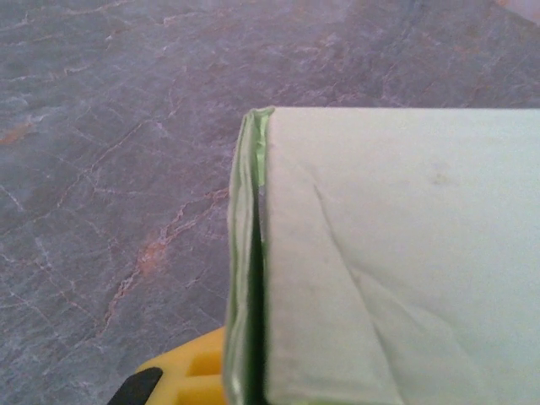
Looking through the camera, the doubled pale green card at <397, 253> is about 4.9 centimetres away.
In this image, the depth of the spot at <401, 227> is roughly 5.2 centimetres.
By my estimate, the spot at <259, 78> is 23.7 centimetres from the camera.
The Euclidean distance from the doubled pale green card at <397, 253> to the spot at <112, 298> measures 11.6 centimetres.
The distance from the camera to the spot at <99, 164> is 16.5 centimetres.
The distance of the spot at <133, 202> from the spot at <227, 44> is about 16.3 centimetres.
The picture puts the spot at <112, 298> at a depth of 12.8 centimetres.
